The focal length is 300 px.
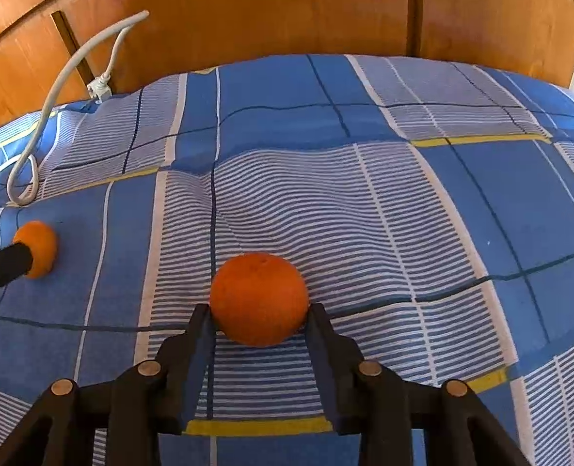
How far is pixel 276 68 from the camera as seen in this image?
24.8cm

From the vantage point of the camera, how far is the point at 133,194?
175mm

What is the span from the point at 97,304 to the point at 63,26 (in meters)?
0.313

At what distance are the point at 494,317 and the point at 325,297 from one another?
8.3cm

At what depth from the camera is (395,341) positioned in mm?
114

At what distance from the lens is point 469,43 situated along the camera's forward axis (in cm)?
26.9

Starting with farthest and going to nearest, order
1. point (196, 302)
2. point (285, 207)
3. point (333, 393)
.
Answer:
point (285, 207) > point (196, 302) > point (333, 393)

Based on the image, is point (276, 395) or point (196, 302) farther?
point (196, 302)

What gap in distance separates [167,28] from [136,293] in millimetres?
268

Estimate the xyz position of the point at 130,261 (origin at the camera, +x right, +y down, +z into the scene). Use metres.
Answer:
(-0.088, 0.017, 0.151)

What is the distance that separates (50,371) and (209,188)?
0.146 metres

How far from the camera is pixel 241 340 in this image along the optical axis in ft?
0.352

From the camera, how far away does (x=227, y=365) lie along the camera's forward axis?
0.116 meters

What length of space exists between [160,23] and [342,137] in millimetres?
228

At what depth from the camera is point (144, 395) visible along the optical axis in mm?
61

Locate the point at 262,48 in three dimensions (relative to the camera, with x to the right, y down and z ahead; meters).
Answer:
(-0.023, -0.198, 0.274)

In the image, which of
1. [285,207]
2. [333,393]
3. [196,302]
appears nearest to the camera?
[333,393]

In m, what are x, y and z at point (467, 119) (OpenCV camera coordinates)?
(0.150, -0.091, 0.200)

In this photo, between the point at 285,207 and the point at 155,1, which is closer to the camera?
the point at 285,207

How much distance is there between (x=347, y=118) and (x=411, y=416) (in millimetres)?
190

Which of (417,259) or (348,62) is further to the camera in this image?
(348,62)

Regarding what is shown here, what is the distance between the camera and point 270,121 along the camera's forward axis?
20.3cm

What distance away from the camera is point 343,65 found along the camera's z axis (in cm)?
24.5
